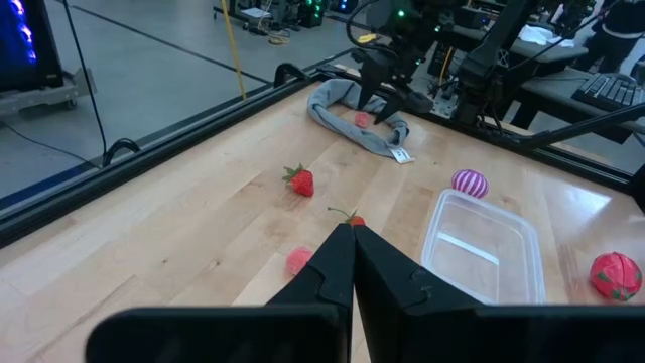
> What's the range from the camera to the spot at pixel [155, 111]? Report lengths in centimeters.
Around 224.4 centimeters
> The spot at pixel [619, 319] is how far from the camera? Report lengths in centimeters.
Around 3.5 centimeters
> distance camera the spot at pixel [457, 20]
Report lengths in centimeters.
Around 110.5 centimeters
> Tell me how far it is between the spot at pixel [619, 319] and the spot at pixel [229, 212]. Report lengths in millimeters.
Around 394 millimeters
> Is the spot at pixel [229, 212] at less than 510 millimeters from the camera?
Yes
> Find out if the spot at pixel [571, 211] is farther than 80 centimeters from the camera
No
